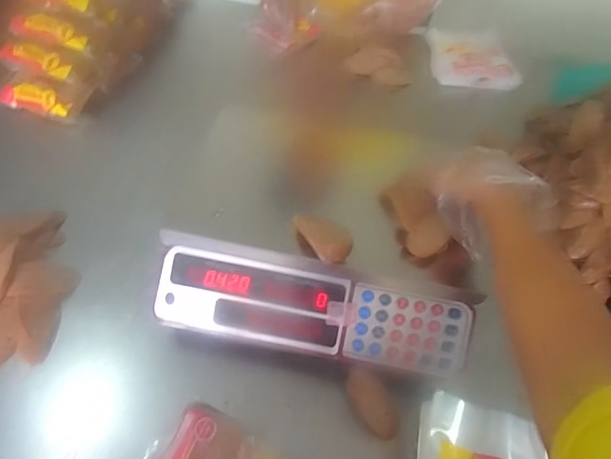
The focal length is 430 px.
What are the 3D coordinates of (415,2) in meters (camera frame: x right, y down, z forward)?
(0.207, -0.426, 0.808)

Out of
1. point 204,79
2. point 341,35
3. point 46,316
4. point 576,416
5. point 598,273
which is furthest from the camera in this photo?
point 204,79

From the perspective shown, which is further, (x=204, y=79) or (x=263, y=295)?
(x=204, y=79)

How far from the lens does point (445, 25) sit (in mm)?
1985

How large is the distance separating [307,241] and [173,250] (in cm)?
15.1

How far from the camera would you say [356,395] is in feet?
1.578

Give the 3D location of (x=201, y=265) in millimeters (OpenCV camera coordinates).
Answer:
(-115, 40, 479)

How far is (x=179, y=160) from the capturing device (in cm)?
121.8

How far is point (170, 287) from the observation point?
47.9 centimetres

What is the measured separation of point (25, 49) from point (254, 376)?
2.104 feet

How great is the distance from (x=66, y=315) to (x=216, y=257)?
0.208 metres

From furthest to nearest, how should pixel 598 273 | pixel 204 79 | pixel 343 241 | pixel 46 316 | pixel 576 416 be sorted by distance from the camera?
pixel 204 79 > pixel 598 273 > pixel 46 316 > pixel 343 241 > pixel 576 416

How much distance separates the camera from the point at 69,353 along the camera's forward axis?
1.645 ft

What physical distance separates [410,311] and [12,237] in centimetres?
49.6

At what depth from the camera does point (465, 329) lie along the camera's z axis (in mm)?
468

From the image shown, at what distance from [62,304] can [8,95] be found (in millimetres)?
428

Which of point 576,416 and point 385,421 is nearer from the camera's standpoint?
point 576,416

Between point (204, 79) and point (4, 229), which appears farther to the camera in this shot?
point (204, 79)

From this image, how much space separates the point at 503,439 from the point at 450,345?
11.3cm

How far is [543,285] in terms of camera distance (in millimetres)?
329

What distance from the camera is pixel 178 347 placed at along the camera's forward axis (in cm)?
52.4

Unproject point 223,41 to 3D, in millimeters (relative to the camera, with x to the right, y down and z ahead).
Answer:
(-206, -469, 1075)

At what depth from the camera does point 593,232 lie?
59.1 cm
